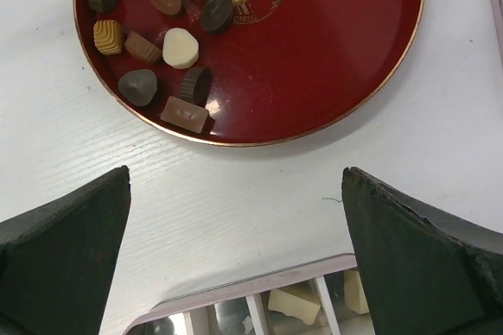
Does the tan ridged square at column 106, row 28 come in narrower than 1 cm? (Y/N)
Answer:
N.
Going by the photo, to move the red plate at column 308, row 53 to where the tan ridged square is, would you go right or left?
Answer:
left
